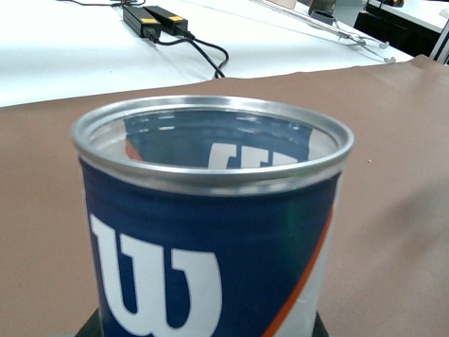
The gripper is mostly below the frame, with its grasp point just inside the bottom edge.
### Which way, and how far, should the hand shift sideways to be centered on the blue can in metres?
right: 0.005 m

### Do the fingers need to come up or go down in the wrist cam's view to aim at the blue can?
up

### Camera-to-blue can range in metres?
roughly 0.086 m

